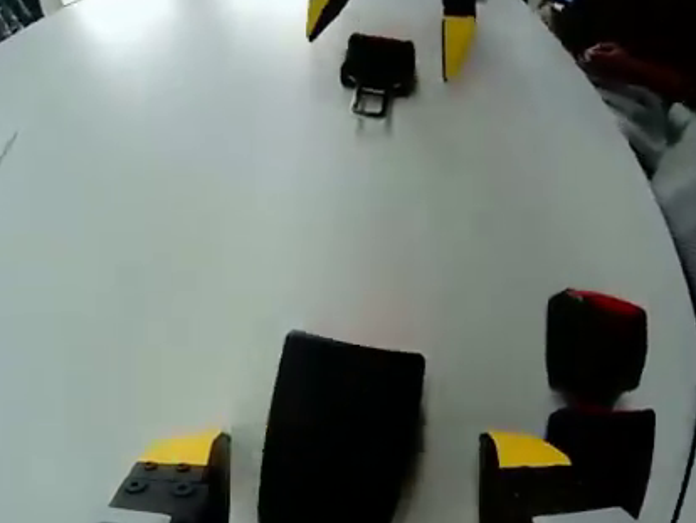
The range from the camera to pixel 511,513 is 6cm.
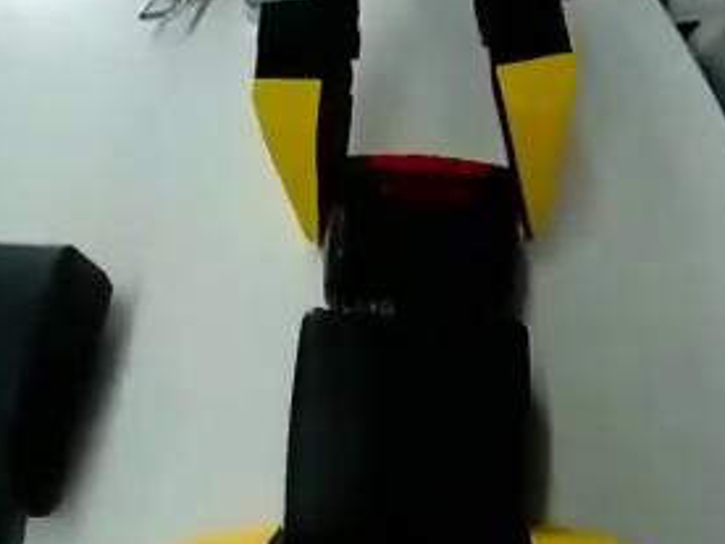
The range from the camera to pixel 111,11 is 24cm.
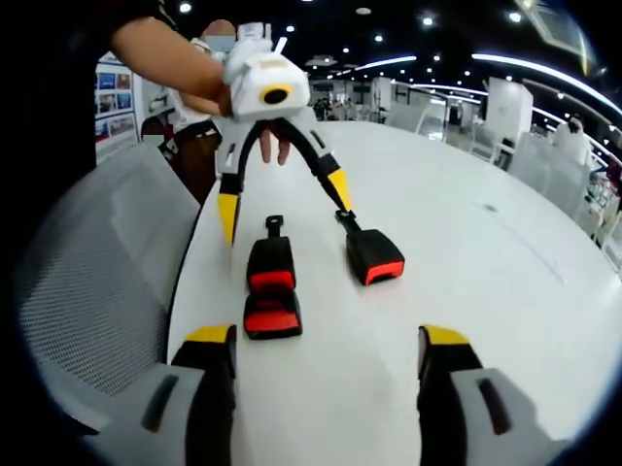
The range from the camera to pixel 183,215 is 32cm.
